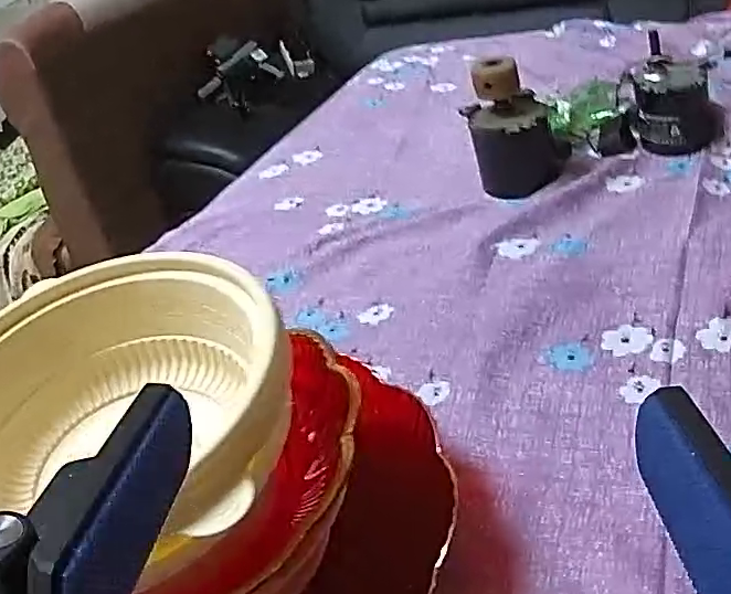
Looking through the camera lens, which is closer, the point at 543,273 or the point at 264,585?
the point at 264,585

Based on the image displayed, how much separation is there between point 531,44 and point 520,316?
0.451 metres

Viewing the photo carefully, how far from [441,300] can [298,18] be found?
1.571 metres

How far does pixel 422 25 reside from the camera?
1549 mm

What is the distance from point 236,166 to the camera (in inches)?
55.18

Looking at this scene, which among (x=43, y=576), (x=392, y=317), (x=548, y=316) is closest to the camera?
(x=43, y=576)

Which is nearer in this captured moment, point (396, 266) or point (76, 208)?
point (396, 266)

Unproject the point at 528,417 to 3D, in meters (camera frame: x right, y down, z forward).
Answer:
(0.076, 0.059, 0.313)

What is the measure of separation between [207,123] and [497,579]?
4.590 feet

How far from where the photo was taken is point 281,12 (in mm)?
1815

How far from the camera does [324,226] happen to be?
0.502m

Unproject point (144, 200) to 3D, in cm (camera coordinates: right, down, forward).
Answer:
(-52.3, -21.6, 152.5)

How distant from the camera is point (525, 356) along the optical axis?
0.345 m

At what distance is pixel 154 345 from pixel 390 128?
1.317ft

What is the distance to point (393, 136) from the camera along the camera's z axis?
599 millimetres

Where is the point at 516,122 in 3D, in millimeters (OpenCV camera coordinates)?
(104, -119, 447)

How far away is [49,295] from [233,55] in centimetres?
145.9

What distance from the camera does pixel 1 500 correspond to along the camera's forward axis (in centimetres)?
21.8

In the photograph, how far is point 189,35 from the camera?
60.97 inches

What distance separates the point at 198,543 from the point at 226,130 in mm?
1377

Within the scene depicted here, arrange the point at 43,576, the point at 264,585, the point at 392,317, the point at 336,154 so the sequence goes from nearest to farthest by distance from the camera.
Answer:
the point at 43,576 → the point at 264,585 → the point at 392,317 → the point at 336,154

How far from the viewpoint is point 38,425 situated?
25.4 cm

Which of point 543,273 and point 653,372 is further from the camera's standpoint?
point 543,273
